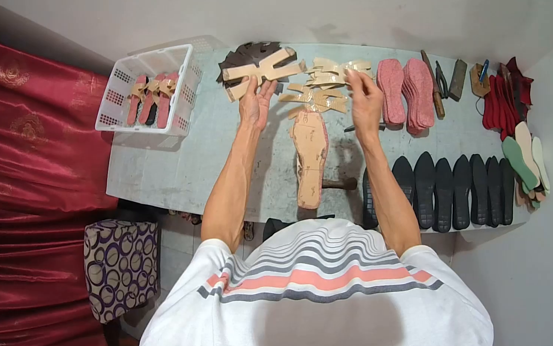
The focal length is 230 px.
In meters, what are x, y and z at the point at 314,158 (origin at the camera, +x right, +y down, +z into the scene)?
(0.090, -0.034, 0.546)

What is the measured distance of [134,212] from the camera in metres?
1.672

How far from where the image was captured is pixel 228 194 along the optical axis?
43.1 centimetres

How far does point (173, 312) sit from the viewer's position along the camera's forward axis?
0.203m

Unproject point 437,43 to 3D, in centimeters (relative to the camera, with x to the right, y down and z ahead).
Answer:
(62.3, -48.9, 61.3)

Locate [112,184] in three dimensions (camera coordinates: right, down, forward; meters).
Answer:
(-0.770, 0.063, 0.878)

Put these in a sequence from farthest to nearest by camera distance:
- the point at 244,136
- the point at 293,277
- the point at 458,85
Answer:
the point at 458,85, the point at 244,136, the point at 293,277

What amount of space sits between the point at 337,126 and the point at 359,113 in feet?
1.137

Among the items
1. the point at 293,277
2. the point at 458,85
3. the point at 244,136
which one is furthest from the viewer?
the point at 458,85

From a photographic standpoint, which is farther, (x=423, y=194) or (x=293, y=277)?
(x=423, y=194)

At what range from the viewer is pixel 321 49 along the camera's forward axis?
0.773 m

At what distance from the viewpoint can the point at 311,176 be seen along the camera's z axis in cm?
55.2

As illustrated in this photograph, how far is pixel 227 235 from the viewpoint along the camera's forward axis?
38.7 cm

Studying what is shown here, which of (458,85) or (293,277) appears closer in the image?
(293,277)

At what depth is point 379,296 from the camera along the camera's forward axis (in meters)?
0.192

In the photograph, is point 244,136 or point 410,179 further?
point 410,179

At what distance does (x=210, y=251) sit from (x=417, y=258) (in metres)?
0.327

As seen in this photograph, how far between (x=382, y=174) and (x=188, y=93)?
0.718 m

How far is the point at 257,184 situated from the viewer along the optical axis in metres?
0.762

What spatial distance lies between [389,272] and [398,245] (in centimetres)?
16.8

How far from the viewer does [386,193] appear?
39.0cm

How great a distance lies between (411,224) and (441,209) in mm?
355

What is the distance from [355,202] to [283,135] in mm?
325
